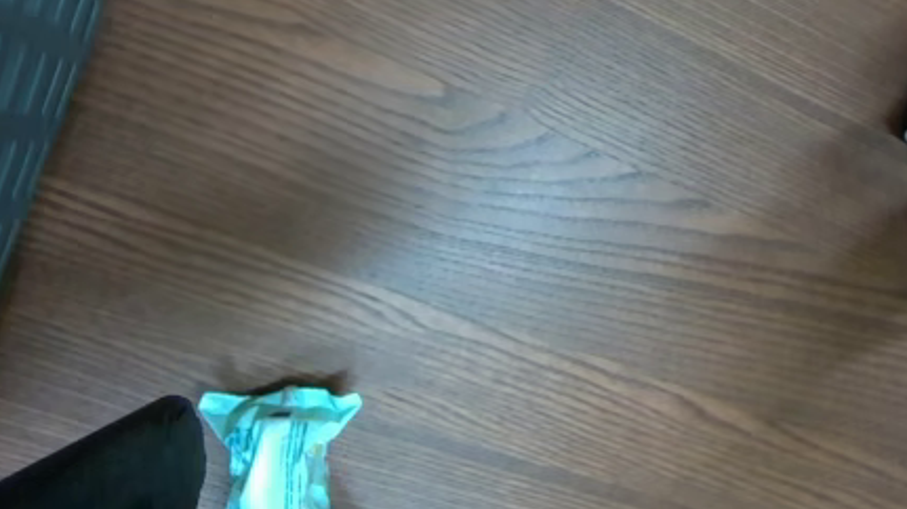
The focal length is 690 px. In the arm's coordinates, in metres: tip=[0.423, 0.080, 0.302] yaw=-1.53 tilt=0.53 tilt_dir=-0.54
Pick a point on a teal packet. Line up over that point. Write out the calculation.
Teal packet: pixel (276, 428)
Spot straight below the gripper: (387, 244)
Gap right in the picture ≈ -0.057 m
Gap up in the picture ≈ -0.088 m
Picture right, in the arm's axes = (cos(yaw), sin(yaw)) = (cos(-1.53), sin(-1.53)) = (0.041, -0.999)
Picture up, in the arm's axes = (-sin(yaw), cos(yaw)) = (0.999, 0.041)
Move = gap right × picture right + gap up × picture up = -0.057 × (0.041, -0.999) + (-0.088) × (0.999, 0.041) = (-0.090, 0.053) m
Target = tip + move = (0.423, 0.080) + (-0.090, 0.053) = (0.333, 0.133) m
Length of the move = √((-0.090)² + 0.053²) = 0.104 m
Lined up before the move (within 0.02 m)? 0.104 ≥ 0.02, so no
